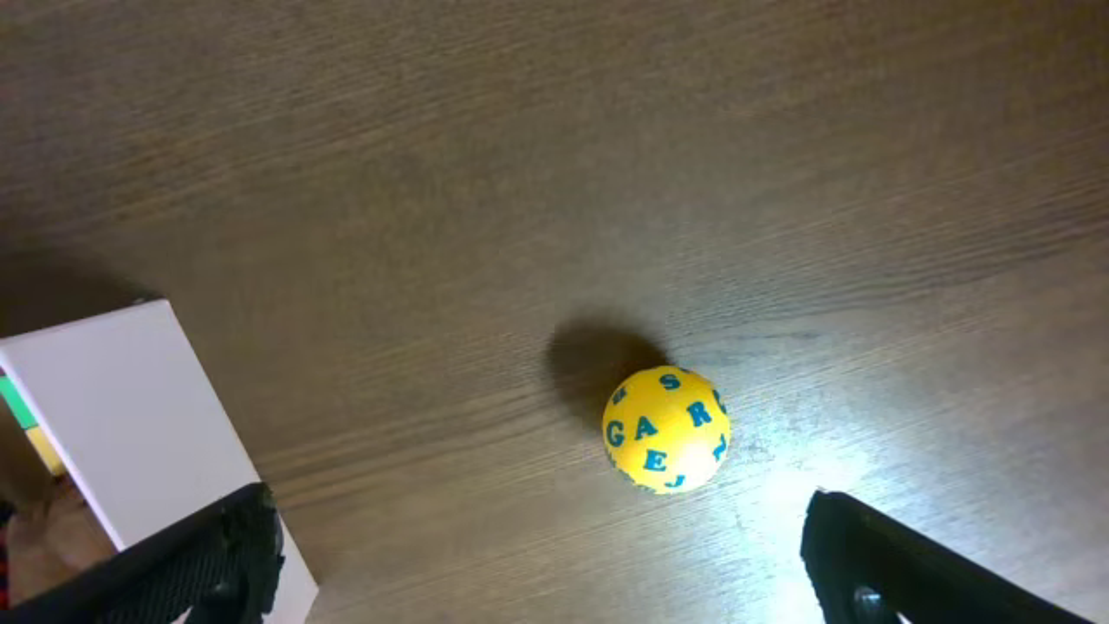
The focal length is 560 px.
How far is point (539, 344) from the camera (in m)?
0.315
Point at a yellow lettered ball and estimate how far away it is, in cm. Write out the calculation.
Pixel: (667, 430)
Endpoints: (646, 370), (687, 492)
Size in the image = sqrt((687 - 646)^2 + (492 - 370)^2) = 129 px
Physical size: about 6.2 cm
Distance from the camera = focal length * physical size / size in the image = 560 * 6.2 / 129 = 26.9 cm
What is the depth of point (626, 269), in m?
0.314
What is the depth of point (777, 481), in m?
0.345
